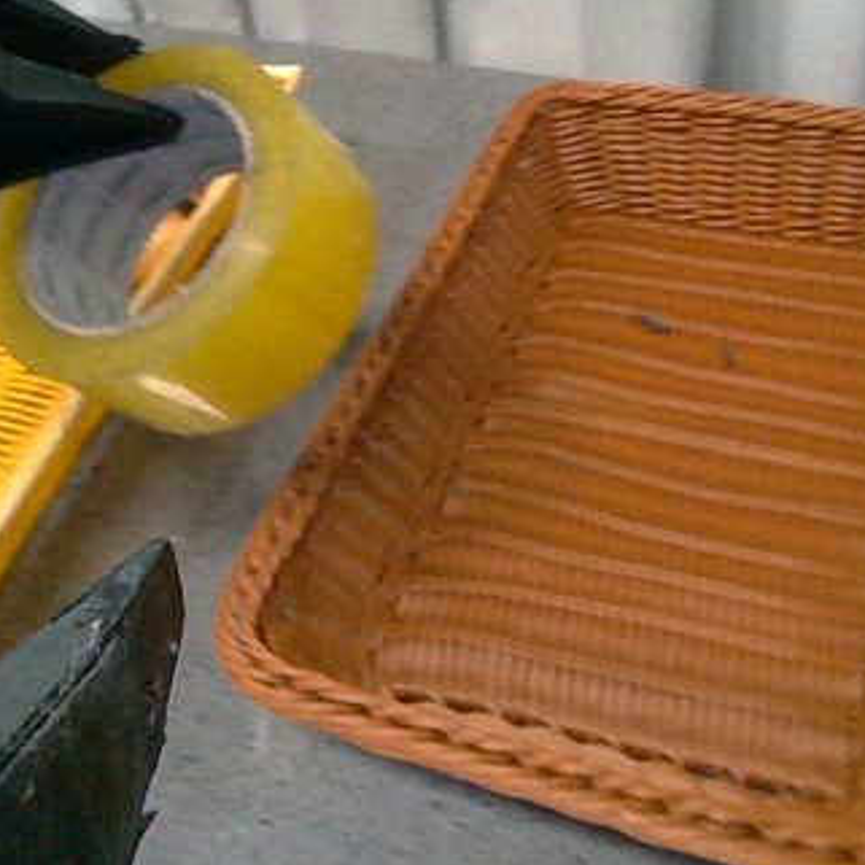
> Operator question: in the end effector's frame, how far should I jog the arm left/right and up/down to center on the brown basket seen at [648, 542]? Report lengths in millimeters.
Move the gripper 42 mm to the right and 205 mm down.
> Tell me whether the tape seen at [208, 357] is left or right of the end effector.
Left, that's it.
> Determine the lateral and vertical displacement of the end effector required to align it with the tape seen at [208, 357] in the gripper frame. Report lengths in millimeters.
The sideways and vertical offset from the gripper's axis to the tape seen at [208, 357] is 91 mm to the left and 83 mm down.
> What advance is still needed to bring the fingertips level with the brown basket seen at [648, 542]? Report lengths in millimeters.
237 mm in the pointing direction.
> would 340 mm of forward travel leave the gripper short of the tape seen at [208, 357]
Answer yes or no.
no
